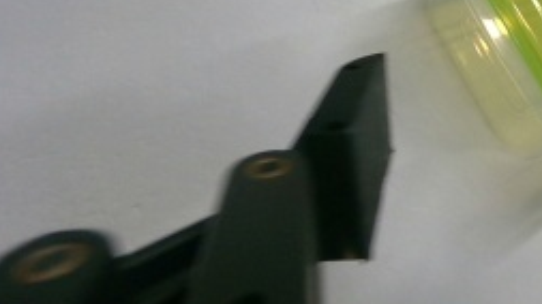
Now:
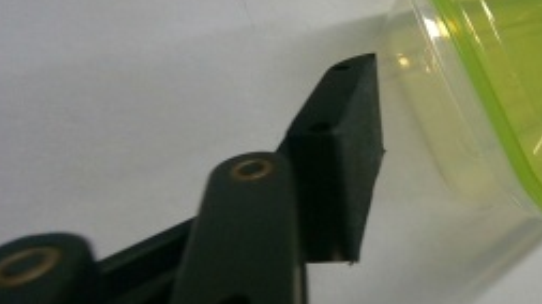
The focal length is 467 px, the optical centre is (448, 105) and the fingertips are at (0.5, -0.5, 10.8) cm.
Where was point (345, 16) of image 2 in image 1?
out of view
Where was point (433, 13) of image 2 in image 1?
out of view
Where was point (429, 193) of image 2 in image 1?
[481, 145]
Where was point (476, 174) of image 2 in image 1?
[523, 128]
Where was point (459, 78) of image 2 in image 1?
[502, 43]
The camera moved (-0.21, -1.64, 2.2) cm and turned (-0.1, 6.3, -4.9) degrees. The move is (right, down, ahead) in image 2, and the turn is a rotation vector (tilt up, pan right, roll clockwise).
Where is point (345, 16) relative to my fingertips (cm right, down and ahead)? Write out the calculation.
Same point in image 1: out of view, so can't triangulate
Estimated depth ≈ 18.0 cm
Right of the camera = (x - centre x) × depth / focal length = (345 - 448) × 18.0 / 467 = -4.0 cm
Down from the camera = (y - centre y) × depth / focal length = (16 - 105) × 18.0 / 467 = -3.4 cm
From the fingertips = (right, down, depth) - fingertips = (-4.0, -3.4, 18.0) - (0.5, -0.5, 10.8) = (-4.5, -2.9, 7.2) cm
Is that point where the fingertips would close? no
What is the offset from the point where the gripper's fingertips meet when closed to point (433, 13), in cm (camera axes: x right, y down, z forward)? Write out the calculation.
Same point in image 1: out of view, so can't triangulate
Estimated depth ≈ 14.2 cm
Right of the camera = (x - centre x) × depth / focal length = (433 - 448) × 14.2 / 467 = -0.5 cm
Down from the camera = (y - centre y) × depth / focal length = (13 - 105) × 14.2 / 467 = -2.8 cm
From the fingertips = (right, down, depth) - fingertips = (-0.5, -2.8, 14.2) - (0.5, -0.5, 10.8) = (-1.0, -2.3, 3.4) cm
Is that point where the fingertips would close? no
